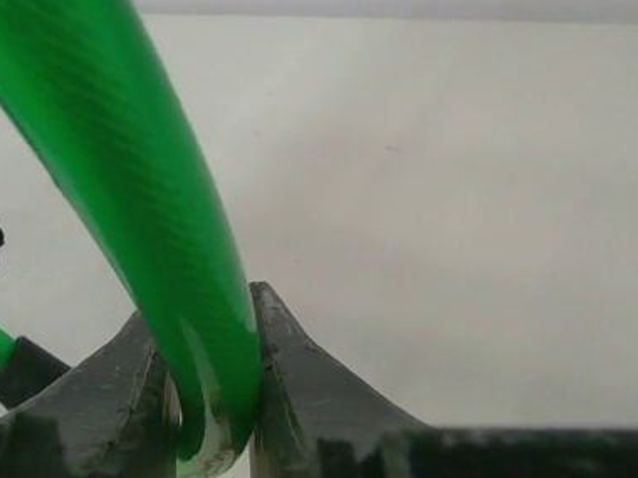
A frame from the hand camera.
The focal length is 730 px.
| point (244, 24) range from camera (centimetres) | 68.8 |
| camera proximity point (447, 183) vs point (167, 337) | point (167, 337) |
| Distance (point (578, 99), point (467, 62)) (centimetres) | 9.3 |
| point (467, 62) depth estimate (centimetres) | 54.4 |
